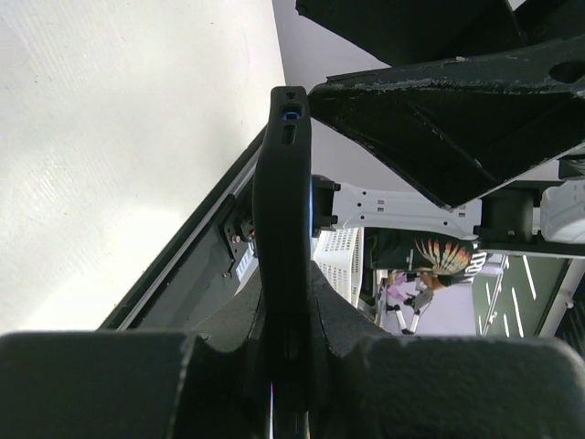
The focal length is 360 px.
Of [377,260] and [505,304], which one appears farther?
[505,304]

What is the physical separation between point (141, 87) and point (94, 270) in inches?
7.07

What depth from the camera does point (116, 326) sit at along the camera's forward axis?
1.120 ft

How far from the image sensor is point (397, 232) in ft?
6.712

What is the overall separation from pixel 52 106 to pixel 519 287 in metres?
4.904

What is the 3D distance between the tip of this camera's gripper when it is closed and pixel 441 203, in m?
0.070

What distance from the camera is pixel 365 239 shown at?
6.729 feet

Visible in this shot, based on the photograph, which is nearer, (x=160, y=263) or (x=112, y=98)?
(x=112, y=98)

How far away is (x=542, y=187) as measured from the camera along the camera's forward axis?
43.1cm

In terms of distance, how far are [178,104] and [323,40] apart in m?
0.384

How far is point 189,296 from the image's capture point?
446 millimetres

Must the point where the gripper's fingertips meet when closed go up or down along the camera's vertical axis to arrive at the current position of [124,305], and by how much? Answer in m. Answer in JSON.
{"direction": "down", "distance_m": 0.062}

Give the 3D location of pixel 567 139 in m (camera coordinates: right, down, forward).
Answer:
(0.092, -0.029, 0.119)

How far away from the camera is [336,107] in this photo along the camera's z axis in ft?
0.405

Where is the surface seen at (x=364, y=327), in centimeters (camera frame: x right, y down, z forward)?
(1.5, 2.3, 7.9)

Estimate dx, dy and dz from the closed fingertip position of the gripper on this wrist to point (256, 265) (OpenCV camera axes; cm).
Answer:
(-6.5, 5.3, 47.8)

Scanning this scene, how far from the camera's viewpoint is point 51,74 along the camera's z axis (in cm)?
26.2

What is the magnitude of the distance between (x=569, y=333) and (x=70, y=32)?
5124 mm

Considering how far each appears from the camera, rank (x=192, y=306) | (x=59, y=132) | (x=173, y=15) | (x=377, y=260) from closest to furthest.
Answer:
1. (x=59, y=132)
2. (x=173, y=15)
3. (x=192, y=306)
4. (x=377, y=260)

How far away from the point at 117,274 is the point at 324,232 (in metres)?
0.711

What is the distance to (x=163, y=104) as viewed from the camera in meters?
0.380

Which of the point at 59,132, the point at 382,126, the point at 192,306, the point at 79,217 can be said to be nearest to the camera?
the point at 382,126

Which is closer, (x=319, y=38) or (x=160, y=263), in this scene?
(x=160, y=263)

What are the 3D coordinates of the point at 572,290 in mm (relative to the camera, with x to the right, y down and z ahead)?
(3151, 737, 4017)

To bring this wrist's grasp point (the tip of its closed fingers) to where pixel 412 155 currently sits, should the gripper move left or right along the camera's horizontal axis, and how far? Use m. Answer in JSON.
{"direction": "right", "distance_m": 0.048}

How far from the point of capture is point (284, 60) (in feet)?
2.314

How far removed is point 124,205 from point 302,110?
28.6 cm
